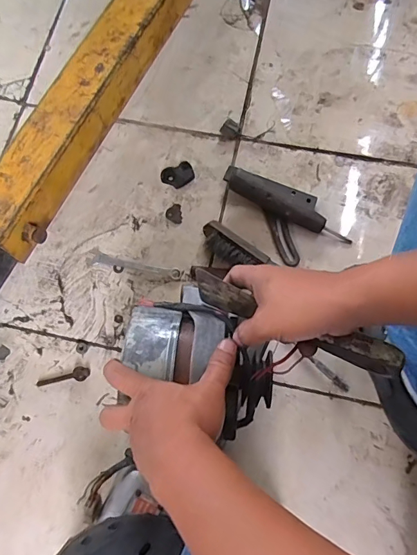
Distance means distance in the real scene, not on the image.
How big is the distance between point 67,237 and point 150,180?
0.560ft

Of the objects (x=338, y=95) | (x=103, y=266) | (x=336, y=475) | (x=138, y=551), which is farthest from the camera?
(x=338, y=95)

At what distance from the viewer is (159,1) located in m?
0.615

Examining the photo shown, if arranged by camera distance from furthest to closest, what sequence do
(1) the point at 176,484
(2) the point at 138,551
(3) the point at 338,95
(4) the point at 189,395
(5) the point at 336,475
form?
(3) the point at 338,95 > (5) the point at 336,475 > (2) the point at 138,551 > (4) the point at 189,395 > (1) the point at 176,484

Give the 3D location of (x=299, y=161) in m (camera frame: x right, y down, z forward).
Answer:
(0.159, -0.202, 0.730)

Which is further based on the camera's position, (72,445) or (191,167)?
(191,167)

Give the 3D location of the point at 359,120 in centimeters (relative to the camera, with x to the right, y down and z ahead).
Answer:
(26.8, -28.0, 74.6)

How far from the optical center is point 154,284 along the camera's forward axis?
66.9cm

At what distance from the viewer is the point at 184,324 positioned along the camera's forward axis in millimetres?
437

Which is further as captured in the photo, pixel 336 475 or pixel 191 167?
pixel 191 167

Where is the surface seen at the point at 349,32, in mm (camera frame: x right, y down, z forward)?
(267, -464, 793)

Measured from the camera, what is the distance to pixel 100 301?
662 millimetres

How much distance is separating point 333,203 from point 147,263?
32.4 cm

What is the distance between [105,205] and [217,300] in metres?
0.375

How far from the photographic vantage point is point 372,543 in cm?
55.3

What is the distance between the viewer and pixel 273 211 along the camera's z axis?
2.220 feet

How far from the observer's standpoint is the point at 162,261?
680mm

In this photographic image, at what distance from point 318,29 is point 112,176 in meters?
0.481

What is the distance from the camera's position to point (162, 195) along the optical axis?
2.346ft

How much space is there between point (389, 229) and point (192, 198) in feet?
1.074

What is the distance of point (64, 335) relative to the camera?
647 millimetres

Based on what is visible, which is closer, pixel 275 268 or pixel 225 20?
pixel 275 268

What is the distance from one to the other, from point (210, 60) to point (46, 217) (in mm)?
455
